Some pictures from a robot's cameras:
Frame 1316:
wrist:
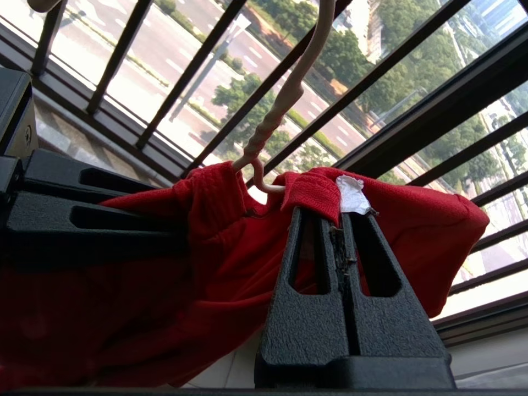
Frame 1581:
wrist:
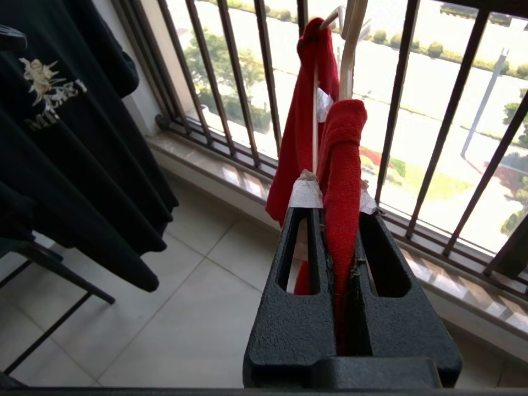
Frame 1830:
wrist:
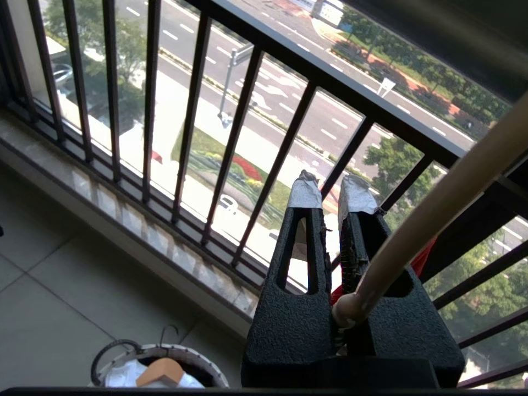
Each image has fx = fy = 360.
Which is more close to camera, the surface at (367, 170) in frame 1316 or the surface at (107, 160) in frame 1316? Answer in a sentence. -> Measured from the camera, the closer of the surface at (367, 170) in frame 1316 and the surface at (107, 160) in frame 1316 is the surface at (367, 170) in frame 1316.
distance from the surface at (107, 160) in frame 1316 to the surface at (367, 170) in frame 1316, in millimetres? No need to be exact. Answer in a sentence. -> The vector from the surface at (107, 160) in frame 1316 to the surface at (367, 170) in frame 1316 has a length of 678 mm.
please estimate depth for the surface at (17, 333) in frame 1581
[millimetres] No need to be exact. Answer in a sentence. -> The depth of the surface at (17, 333) in frame 1581 is 1531 mm.
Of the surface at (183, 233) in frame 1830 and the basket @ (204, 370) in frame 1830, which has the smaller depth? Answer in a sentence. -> Checking the surface at (183, 233) in frame 1830 against the basket @ (204, 370) in frame 1830, the one with less depth is the basket @ (204, 370) in frame 1830.
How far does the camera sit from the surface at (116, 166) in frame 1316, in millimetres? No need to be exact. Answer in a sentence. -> The range from the camera to the surface at (116, 166) in frame 1316 is 977 mm.
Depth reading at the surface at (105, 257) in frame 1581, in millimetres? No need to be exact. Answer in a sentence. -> Looking through the camera, the surface at (105, 257) in frame 1581 is about 845 mm away.
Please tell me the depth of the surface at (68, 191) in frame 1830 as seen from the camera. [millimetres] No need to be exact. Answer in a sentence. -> From the lens, the surface at (68, 191) in frame 1830 is about 1339 mm away.
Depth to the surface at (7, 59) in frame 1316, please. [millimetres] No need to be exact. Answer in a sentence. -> The surface at (7, 59) in frame 1316 is at a depth of 860 mm.
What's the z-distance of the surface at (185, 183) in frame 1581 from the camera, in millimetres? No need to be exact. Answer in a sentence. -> The distance from the camera to the surface at (185, 183) in frame 1581 comes out to 1902 mm.
